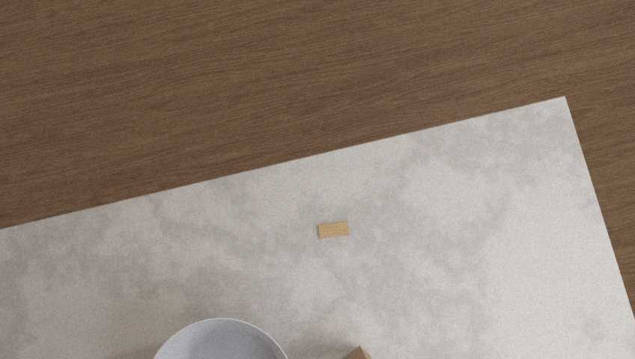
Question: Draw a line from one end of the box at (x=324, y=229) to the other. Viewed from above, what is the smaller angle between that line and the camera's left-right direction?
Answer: about 7°

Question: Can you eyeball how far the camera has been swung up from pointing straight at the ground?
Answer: about 8°

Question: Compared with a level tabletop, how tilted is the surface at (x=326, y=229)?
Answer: about 0°

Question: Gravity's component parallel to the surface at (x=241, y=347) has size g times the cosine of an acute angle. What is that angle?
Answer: about 90°

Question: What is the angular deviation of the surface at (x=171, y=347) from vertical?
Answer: about 11°

